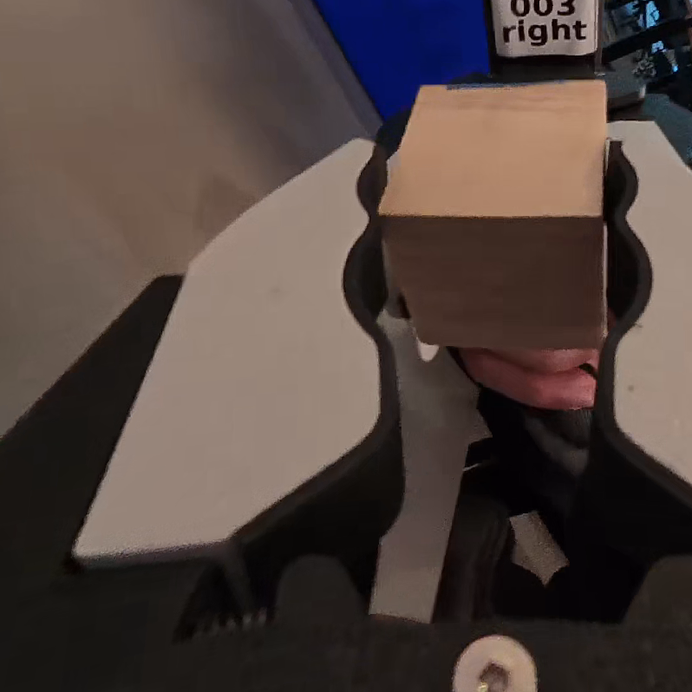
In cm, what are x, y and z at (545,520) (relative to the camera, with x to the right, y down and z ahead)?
(16.4, 13.4, 57.4)

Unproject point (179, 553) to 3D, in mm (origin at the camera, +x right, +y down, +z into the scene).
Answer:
(-13, 17, 71)

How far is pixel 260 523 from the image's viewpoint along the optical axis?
0.071m

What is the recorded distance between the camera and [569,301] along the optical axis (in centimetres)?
12.4

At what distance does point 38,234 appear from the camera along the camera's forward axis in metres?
0.239

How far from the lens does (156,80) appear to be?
287mm

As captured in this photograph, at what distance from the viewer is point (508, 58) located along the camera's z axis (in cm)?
24.9

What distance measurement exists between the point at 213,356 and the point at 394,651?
4.1cm

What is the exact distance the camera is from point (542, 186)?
0.364 ft

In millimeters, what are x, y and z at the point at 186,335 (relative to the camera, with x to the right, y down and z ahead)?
(-17, -3, 91)

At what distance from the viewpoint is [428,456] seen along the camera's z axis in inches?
14.76

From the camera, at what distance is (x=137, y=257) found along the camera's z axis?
26.4 cm

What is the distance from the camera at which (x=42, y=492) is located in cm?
7.8
